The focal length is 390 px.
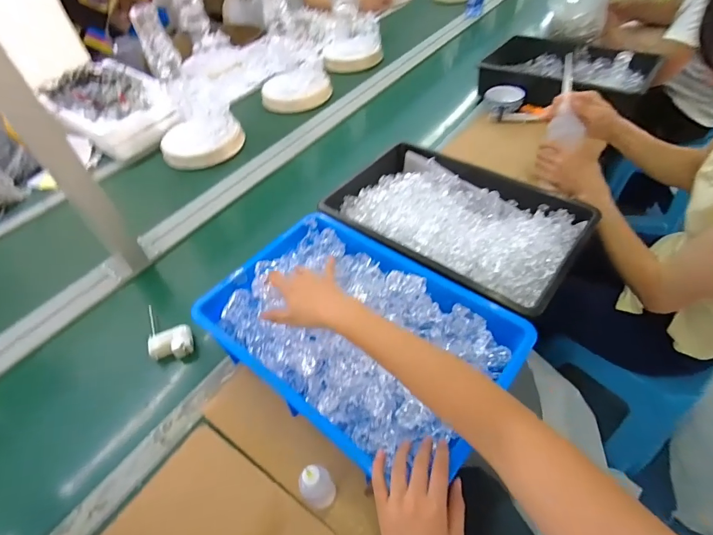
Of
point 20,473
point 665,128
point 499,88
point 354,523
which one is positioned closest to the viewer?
point 354,523

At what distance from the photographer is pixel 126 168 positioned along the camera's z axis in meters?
1.059

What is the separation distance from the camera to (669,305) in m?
0.655

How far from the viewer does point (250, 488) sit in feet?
1.613

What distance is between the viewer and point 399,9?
184.2 cm

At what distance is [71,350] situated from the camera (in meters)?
0.747

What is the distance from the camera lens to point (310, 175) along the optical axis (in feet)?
4.289

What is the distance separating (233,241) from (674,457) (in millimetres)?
1375

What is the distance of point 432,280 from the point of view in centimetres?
59.6

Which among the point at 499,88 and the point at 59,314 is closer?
the point at 59,314

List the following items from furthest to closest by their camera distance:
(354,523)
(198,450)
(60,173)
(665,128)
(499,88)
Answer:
(665,128)
(499,88)
(60,173)
(198,450)
(354,523)

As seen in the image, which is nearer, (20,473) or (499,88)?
(20,473)

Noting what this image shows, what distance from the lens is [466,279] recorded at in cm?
58.1

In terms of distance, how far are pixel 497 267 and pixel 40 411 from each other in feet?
2.736

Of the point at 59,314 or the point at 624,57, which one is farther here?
the point at 624,57

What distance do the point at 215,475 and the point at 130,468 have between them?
129 mm

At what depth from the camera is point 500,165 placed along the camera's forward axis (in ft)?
3.357

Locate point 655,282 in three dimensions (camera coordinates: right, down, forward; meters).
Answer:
(0.498, 0.025, 0.658)

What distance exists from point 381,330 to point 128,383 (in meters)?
0.641

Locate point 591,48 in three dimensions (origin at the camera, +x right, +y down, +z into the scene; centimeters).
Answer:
(66.5, -61.9, 111.9)

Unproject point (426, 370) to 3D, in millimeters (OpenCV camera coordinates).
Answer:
(71, 104, 397)

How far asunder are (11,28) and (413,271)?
1246 mm

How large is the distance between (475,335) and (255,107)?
1074 millimetres
